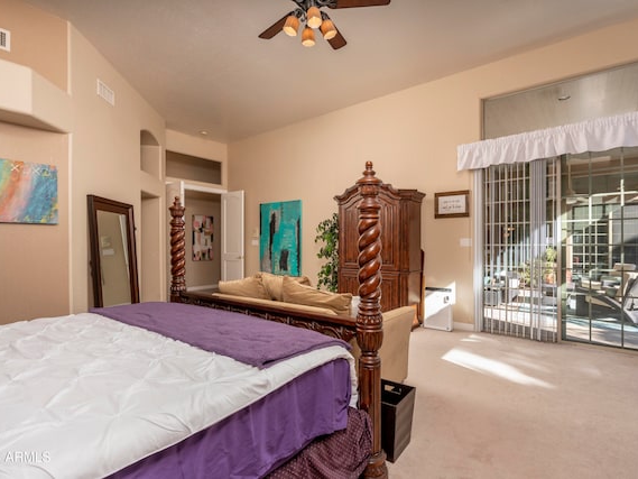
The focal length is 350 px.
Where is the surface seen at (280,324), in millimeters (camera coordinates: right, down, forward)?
(-205, 463, 1911)

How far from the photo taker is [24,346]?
1.61m

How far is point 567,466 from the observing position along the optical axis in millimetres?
1753

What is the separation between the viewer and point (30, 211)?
3.32m

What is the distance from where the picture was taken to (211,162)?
25.6 ft

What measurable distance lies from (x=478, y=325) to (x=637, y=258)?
1766mm

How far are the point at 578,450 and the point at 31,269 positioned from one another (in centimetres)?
444

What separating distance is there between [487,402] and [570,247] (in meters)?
2.38

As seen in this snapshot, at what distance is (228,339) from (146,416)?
2.15ft

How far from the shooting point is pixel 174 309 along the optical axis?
94.2 inches

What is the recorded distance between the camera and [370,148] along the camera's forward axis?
213 inches

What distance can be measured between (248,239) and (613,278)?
5817 millimetres

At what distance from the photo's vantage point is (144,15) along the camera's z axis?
11.2 ft

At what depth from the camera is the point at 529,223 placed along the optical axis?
13.3ft

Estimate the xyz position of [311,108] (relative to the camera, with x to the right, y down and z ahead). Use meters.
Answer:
(-0.12, -2.13, 5.72)

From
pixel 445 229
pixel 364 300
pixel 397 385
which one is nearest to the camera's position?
pixel 364 300

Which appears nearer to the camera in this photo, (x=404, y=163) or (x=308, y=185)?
(x=404, y=163)

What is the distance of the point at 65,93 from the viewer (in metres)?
3.49

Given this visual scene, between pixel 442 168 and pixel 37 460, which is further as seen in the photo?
pixel 442 168

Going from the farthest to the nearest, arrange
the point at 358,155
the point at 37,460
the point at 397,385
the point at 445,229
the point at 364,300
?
the point at 358,155, the point at 445,229, the point at 397,385, the point at 364,300, the point at 37,460

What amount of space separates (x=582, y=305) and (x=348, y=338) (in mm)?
3366

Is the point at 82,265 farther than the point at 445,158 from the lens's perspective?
No

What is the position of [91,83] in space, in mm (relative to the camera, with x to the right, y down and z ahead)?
(-2503, -1716, 3938)
